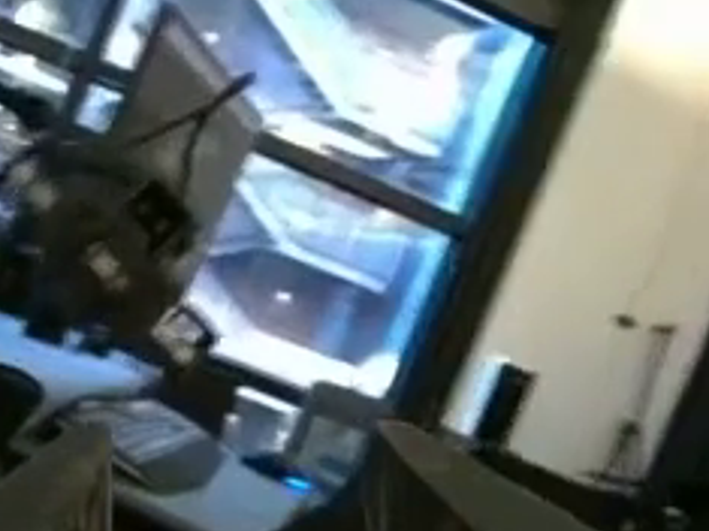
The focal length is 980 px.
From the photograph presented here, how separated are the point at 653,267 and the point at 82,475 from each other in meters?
3.50

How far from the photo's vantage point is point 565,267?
3386 mm

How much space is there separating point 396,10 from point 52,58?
48.49 inches

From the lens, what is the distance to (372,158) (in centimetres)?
365.1

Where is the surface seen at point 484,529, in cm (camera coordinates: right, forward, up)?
(1.0, 8.0, -2.1)

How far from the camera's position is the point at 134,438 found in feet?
4.35

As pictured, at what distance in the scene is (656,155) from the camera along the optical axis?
133.72 inches

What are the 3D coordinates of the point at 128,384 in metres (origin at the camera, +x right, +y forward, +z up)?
(-0.372, 1.562, -0.196)

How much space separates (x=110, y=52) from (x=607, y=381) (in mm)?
1983

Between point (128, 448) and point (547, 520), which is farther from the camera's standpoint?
point (128, 448)

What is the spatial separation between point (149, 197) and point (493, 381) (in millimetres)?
2637

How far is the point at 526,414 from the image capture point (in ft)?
11.30

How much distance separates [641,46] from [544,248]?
69.6cm

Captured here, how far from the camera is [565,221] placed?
11.032ft

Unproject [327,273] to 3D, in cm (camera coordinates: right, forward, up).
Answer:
(-11.7, 365.8, -2.9)

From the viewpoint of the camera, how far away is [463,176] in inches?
148.80

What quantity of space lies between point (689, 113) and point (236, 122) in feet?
7.45

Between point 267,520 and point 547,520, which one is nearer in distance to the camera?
point 547,520

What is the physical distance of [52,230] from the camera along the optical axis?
600mm

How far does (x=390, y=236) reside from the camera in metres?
3.73
